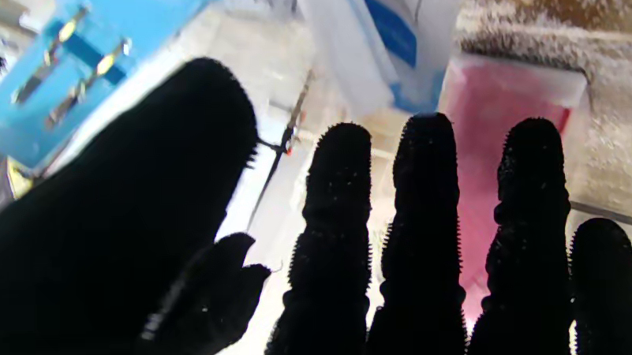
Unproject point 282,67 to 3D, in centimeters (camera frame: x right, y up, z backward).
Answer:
(-2.4, 8.6, -34.2)

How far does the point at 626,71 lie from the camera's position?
0.435 feet

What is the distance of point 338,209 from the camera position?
0.11 meters

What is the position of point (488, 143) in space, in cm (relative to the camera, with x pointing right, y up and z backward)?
(6.9, 1.4, -16.3)

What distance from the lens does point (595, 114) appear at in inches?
7.09

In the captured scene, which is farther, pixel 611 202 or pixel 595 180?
pixel 611 202

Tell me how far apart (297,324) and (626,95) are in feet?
0.49

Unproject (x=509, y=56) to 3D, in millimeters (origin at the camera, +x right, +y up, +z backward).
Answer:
(77, 48, -160)

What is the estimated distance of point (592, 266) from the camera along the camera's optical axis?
0.10m

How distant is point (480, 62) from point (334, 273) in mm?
115

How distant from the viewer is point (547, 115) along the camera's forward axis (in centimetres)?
15.3

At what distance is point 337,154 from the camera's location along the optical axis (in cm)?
12.1

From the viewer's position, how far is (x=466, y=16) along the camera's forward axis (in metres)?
0.15

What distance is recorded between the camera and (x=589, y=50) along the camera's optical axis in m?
0.13

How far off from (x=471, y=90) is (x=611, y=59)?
0.05 meters

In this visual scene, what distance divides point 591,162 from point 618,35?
0.584 ft

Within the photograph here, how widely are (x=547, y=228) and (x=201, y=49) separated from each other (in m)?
0.36

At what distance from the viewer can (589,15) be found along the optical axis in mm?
113

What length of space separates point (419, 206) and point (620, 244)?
55 mm
